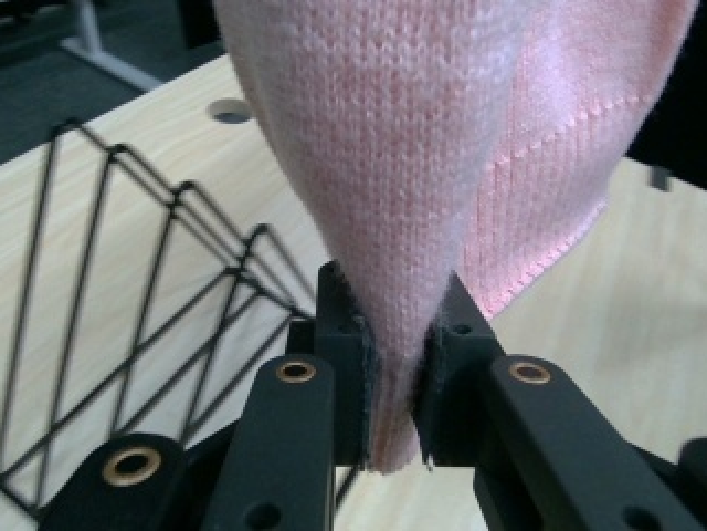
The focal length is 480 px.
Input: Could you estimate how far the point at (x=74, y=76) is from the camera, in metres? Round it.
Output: approx. 1.67 metres
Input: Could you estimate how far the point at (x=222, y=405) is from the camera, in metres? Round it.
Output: approx. 0.30 metres
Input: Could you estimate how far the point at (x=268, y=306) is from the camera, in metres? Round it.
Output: approx. 0.35 metres
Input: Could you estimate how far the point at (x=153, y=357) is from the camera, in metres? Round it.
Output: approx. 0.31 metres
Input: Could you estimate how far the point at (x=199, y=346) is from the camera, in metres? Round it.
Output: approx. 0.32 metres
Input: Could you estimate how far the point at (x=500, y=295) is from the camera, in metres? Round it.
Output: approx. 0.14 metres
